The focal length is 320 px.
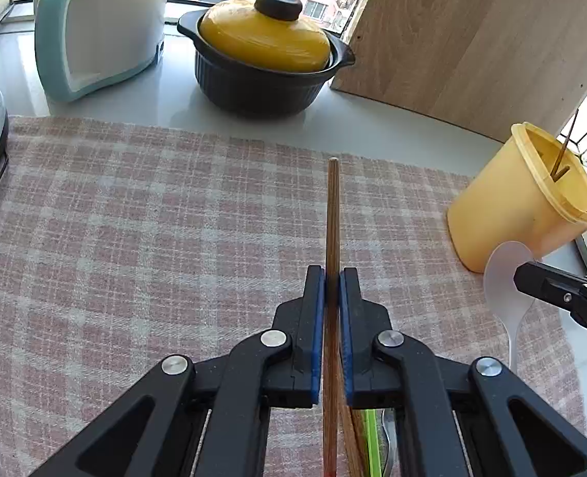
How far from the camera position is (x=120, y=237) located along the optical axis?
0.220 metres

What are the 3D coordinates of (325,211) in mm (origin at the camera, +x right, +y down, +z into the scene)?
(29, -25, 290)

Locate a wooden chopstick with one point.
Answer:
[331,221]

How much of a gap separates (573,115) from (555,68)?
0.588ft

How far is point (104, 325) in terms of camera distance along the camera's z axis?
0.187 metres

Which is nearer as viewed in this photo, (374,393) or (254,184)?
(374,393)

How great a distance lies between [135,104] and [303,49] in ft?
0.607

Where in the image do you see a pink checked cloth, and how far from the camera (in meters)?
[132, 232], 0.225 meters

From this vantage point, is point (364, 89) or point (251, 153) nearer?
point (251, 153)

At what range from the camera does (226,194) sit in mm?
267

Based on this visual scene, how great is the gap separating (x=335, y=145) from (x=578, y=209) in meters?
0.263

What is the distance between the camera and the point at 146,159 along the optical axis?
0.846 feet

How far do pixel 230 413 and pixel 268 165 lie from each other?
10.24 inches

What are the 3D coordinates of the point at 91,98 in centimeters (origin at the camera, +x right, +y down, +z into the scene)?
(-22.6, -14.1, 27.0)

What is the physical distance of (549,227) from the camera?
0.695 feet

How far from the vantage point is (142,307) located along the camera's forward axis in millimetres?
203

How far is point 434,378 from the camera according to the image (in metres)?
0.065

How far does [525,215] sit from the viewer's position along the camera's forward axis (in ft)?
0.729

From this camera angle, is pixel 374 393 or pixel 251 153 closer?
pixel 374 393
